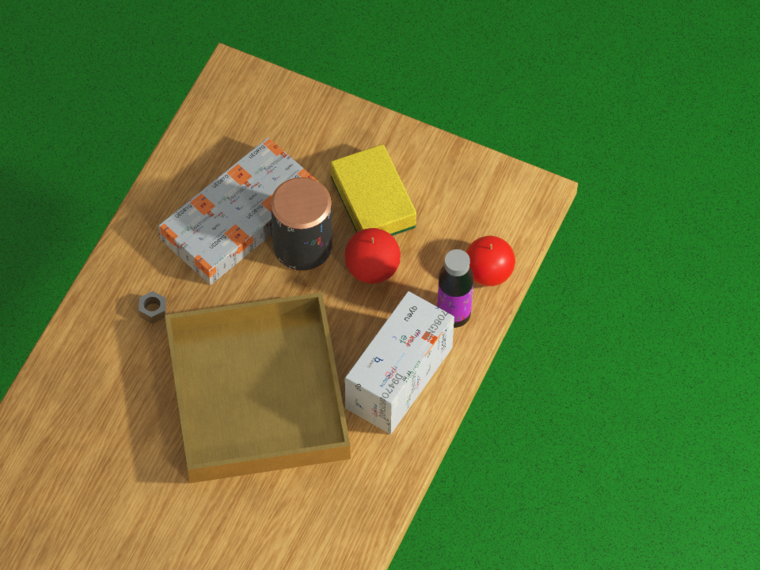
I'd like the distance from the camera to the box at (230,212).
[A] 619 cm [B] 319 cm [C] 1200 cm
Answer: B
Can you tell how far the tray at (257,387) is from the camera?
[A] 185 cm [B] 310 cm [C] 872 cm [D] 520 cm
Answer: B
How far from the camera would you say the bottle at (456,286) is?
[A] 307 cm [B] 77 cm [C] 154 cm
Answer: A
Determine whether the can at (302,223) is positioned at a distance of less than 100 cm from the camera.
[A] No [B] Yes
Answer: A
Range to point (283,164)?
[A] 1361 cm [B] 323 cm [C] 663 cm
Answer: B
